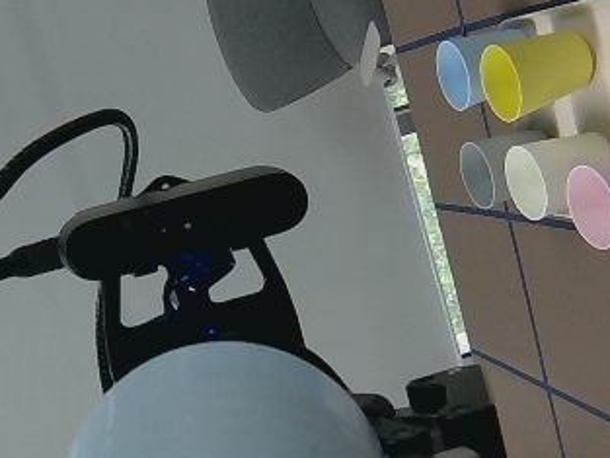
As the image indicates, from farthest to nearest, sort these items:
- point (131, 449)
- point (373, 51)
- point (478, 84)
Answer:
point (373, 51) → point (478, 84) → point (131, 449)

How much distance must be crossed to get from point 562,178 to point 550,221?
18.4cm

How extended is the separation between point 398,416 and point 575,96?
0.776 meters

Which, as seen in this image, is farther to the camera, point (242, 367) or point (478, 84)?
point (478, 84)

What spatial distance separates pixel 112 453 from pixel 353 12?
82.05 inches

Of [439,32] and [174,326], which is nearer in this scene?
[174,326]

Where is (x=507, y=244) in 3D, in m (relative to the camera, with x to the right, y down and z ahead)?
(0.260, 0.022, 1.225)

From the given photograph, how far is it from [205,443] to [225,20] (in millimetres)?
2152

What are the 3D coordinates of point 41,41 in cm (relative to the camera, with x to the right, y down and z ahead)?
(-67.6, -48.4, 231.1)

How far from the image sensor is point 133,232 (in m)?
0.309

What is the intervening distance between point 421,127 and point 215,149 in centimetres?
113.2

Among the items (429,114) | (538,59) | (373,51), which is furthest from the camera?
(373,51)

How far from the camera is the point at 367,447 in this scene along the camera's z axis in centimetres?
16.5

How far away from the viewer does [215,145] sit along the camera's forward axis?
7.975 ft

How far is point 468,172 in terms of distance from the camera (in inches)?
43.14

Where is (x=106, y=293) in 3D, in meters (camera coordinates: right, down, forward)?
(-0.070, 0.023, 0.316)

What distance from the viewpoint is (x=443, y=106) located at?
128.7 cm

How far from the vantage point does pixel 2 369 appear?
2.393 meters

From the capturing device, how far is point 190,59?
7.831ft

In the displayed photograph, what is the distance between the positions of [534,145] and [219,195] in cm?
67.0

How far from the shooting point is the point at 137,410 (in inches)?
6.50

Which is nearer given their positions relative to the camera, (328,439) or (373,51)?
(328,439)

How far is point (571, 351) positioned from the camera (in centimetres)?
115.0
